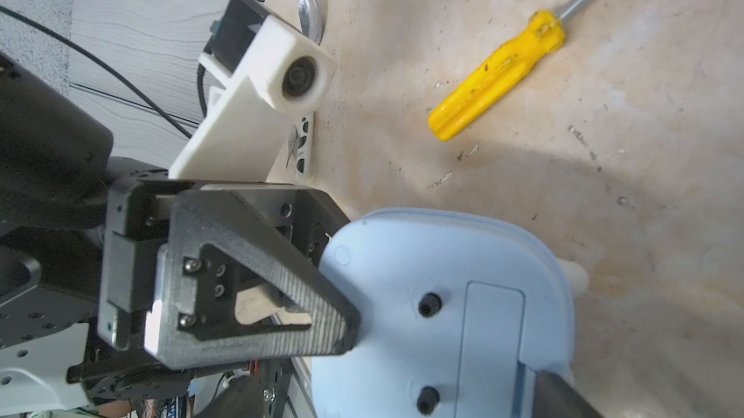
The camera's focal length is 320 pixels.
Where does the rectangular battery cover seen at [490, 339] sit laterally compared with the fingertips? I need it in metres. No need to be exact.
Right 0.03m
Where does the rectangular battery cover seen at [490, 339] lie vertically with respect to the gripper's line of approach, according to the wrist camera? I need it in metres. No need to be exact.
Up 0.01m
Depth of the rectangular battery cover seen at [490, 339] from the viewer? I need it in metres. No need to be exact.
Roughly 0.10m
